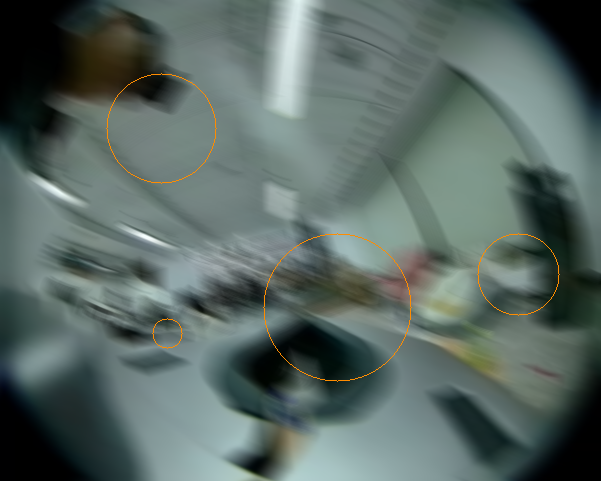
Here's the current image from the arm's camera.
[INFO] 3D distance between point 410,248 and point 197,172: 368 centimetres
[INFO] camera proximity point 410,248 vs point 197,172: point 197,172
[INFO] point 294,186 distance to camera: 291 centimetres
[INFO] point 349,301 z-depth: 348 centimetres
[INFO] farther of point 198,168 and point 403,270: point 403,270
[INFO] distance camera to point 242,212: 326 centimetres
